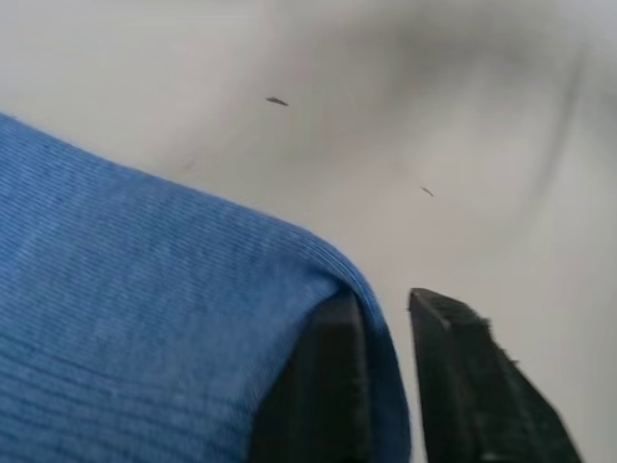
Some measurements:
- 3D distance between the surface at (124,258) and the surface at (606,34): 33.3cm.
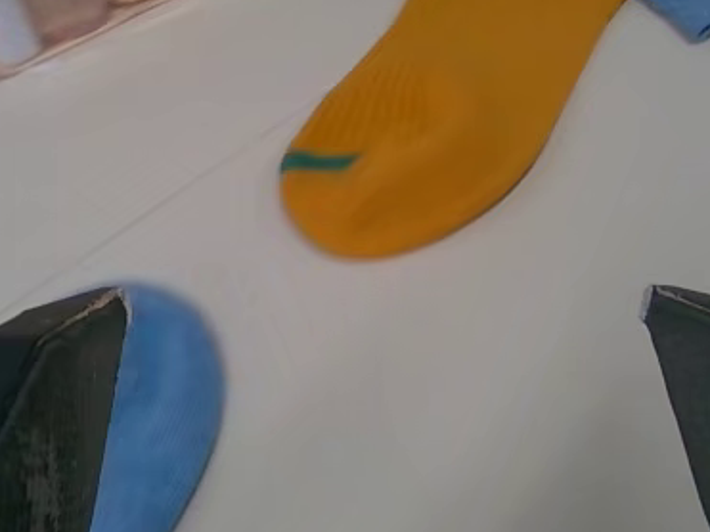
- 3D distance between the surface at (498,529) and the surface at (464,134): 12.2cm.
